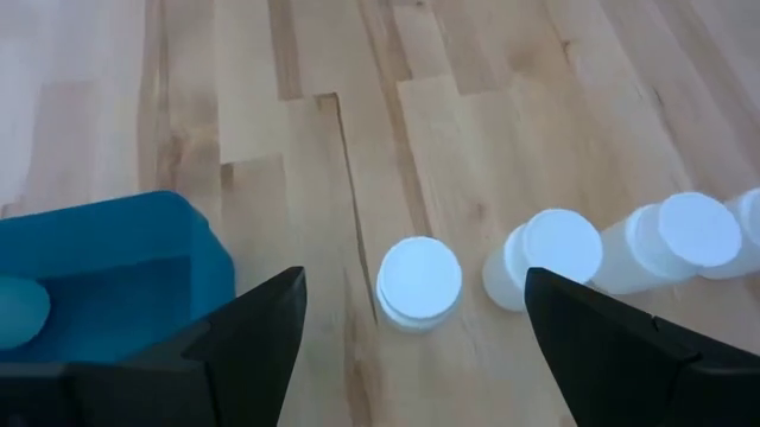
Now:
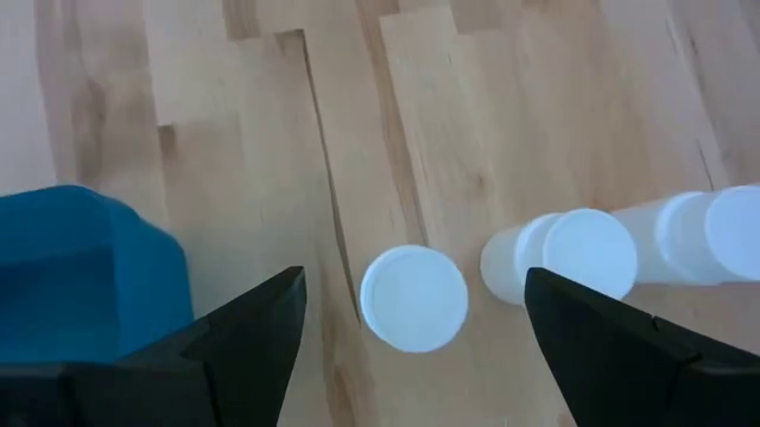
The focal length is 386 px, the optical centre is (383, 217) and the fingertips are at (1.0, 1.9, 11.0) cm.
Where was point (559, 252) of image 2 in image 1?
[535, 244]
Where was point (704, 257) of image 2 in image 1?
[663, 251]
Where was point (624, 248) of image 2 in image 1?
[588, 241]
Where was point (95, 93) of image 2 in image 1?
[175, 140]
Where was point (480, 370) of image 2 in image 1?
[485, 373]
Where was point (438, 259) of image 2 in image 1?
[441, 249]
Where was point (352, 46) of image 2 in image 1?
[374, 104]
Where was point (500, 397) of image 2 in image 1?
[504, 399]
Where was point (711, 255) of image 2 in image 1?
[670, 251]
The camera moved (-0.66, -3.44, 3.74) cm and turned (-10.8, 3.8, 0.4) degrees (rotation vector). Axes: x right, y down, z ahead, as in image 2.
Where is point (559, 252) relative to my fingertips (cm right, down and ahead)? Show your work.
Same point in image 1: (535, 244)
Lens distortion: small
Without the rotation = (535, 244) rotated by (10.8, -3.8, -0.4) degrees = (507, 170)
Parallax in y = 170 - 252 = -82 px
Pixels from centre = 170 - 217 = -47 px
Depth = (focal length · move down - pixels from centre · move ahead) / parallax = (386 · (-3.44) - (-47) · 3.74) / (-82) = (-1327.84 - (-175.78)) / (-82) = -1152.06 / (-82) = 14.0 cm
Right of the camera = (x - centre x) · depth / focal length = (559 - 383) · 14.0 / 386 = 6.4 cm
Down from the camera = (y - centre y) · depth / focal length = (252 - 217) · 14.0 / 386 = 1.3 cm
From the fingertips = (right, down, depth) - fingertips = (6.4, 1.3, 14.0) - (1.0, 1.9, 11.0) = (5.4, -0.6, 3.0) cm
Would the fingertips close on that exact spot? no
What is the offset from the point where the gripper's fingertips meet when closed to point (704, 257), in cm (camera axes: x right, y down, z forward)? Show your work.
Same point in image 1: (663, 251)
Lens distortion: small
Without the rotation = (663, 251) rotated by (10.8, -3.8, -0.4) degrees = (626, 176)
Parallax in y = 176 - 257 = -81 px
Pixels from centre = 176 - 217 = -41 px
Depth = (focal length · move down - pixels from centre · move ahead) / parallax = (386 · (-3.44) - (-41) · 3.74) / (-81) = (-1327.84 - (-153.34)) / (-81) = -1174.5 / (-81) = 14.5 cm
Right of the camera ≈ 12.2 cm
Down from the camera ≈ 1.6 cm
From the fingertips = (right, down, depth) - fingertips = (12.2, 1.6, 14.5) - (1.0, 1.9, 11.0) = (11.2, -0.3, 3.5) cm
Would the fingertips close on that exact spot? no
